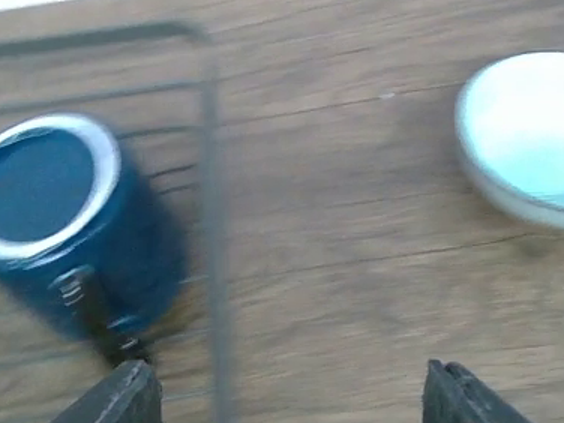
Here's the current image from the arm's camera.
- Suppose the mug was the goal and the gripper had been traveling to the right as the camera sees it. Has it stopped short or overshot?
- Overshot
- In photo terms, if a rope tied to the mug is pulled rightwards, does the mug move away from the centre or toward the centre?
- Toward the centre
